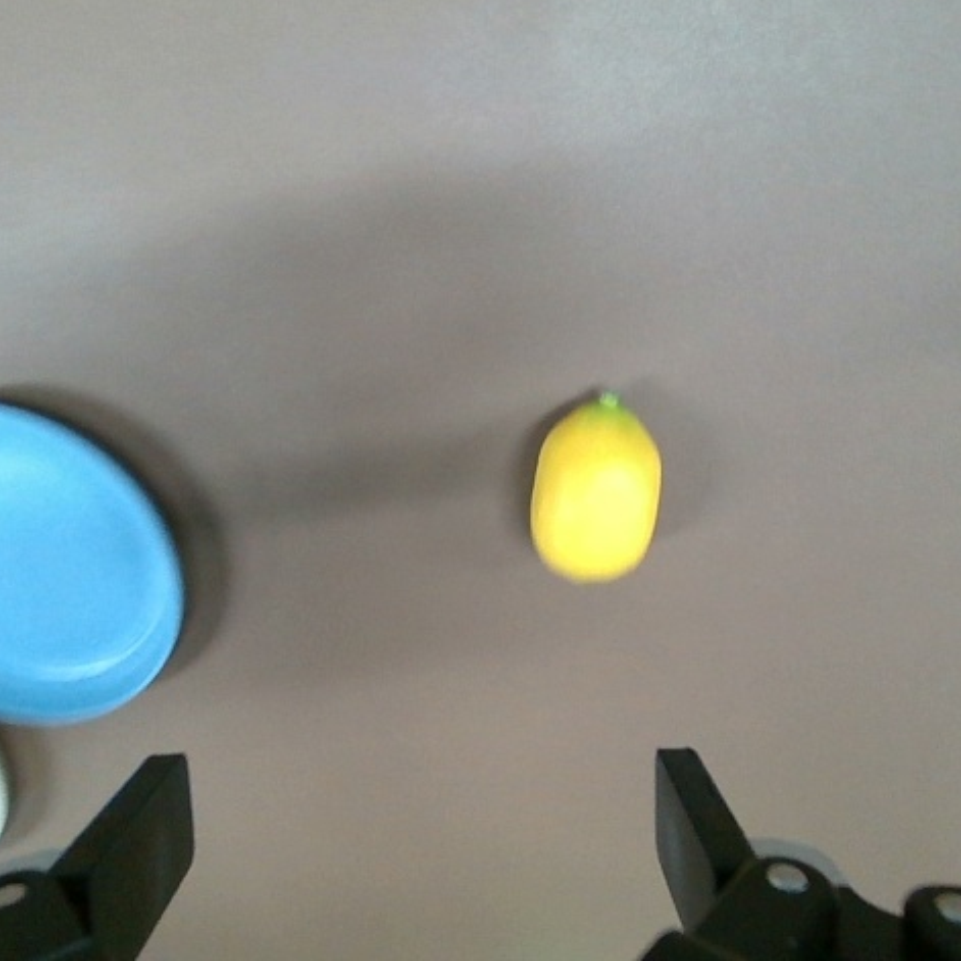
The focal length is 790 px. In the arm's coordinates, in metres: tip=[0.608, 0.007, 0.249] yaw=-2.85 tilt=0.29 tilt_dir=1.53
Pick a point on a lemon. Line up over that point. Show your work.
Lemon: at (596, 494)
Where the gripper would land: (499, 399)
Error right in the image: about 0.047 m
Error up in the image: about -0.022 m
Image right, in the arm's axes = (cos(yaw), sin(yaw)) = (cos(-2.85), sin(-2.85)) = (-0.958, -0.287)
Image up, in the arm's axes = (-sin(yaw), cos(yaw)) = (0.287, -0.958)
Move = error right * image right + error up * image up = 0.047 * (-0.958, -0.287) + (-0.022) * (0.287, -0.958) = (-0.051, 0.008) m
New position = tip + move = (0.608, 0.007) + (-0.051, 0.008) = (0.557, 0.015) m
Distance to move = sqrt((-0.051)^2 + 0.008^2) = 0.052 m
Lined up before the move (within 0.02 m)? 0.052 >= 0.02, so no
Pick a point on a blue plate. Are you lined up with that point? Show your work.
Blue plate: at (7, 560)
Where the gripper would land: (499, 399)
Error right in the image: about -0.281 m
Error up in the image: about -0.095 m
Image right, in the arm's axes = (cos(yaw), sin(yaw)) = (cos(-2.85), sin(-2.85)) = (-0.958, -0.287)
Image up, in the arm's axes = (-sin(yaw), cos(yaw)) = (0.287, -0.958)
Move = error right * image right + error up * image up = -0.281 * (-0.958, -0.287) + (-0.095) * (0.287, -0.958) = (0.242, 0.172) m
New position = tip + move = (0.608, 0.007) + (0.242, 0.172) = (0.850, 0.179) m
Distance to move = sqrt(0.242^2 + 0.172^2) = 0.297 m
Lined up (within 0.02 m)? 0.297 >= 0.02, so no
